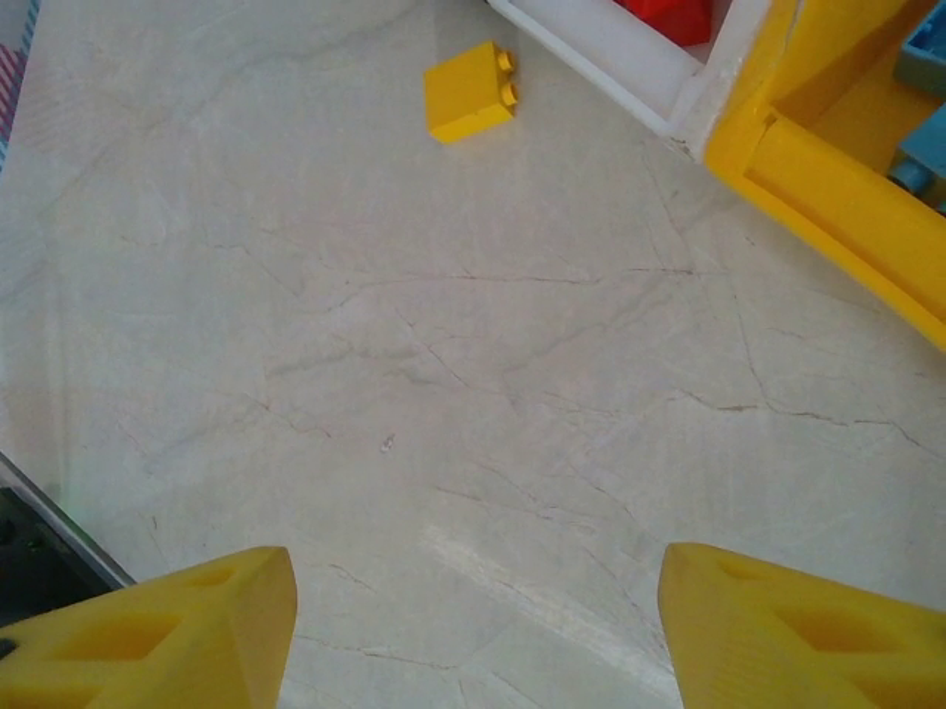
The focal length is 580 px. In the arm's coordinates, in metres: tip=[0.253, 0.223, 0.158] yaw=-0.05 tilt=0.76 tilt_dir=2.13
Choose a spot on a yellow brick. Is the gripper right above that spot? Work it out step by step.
Yellow brick: at (470, 92)
Going straight down, the gripper lands at: (660, 494)
Offset right in the picture: about -0.068 m
Offset up in the picture: about 0.177 m
Picture right, in the arm's axes = (cos(yaw), sin(yaw)) = (cos(-0.05), sin(-0.05)) = (0.999, -0.050)
Picture up, in the arm's axes = (-sin(yaw), cos(yaw)) = (0.050, 0.999)
Move = offset right * picture right + offset up * picture up = -0.068 * (0.999, -0.050) + 0.177 * (0.050, 0.999) = (-0.059, 0.180) m
New position = tip + move = (0.253, 0.223) + (-0.059, 0.180) = (0.194, 0.403) m
Distance to move = sqrt((-0.059)^2 + 0.180^2) = 0.189 m
Lined up (within 0.02 m)? 0.189 >= 0.02, so no
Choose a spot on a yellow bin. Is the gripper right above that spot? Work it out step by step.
Yellow bin: at (816, 118)
Going straight down, the gripper lands at: (660, 494)
Offset right in the picture: about 0.063 m
Offset up in the picture: about 0.127 m
Picture right, in the arm's axes = (cos(yaw), sin(yaw)) = (cos(-0.05), sin(-0.05)) = (0.999, -0.050)
Picture up, in the arm's axes = (-sin(yaw), cos(yaw)) = (0.050, 0.999)
Move = offset right * picture right + offset up * picture up = 0.063 * (0.999, -0.050) + 0.127 * (0.050, 0.999) = (0.069, 0.124) m
New position = tip + move = (0.253, 0.223) + (0.069, 0.124) = (0.322, 0.347) m
Distance to move = sqrt(0.069^2 + 0.124^2) = 0.142 m
Lined up (within 0.02 m)? 0.142 >= 0.02, so no
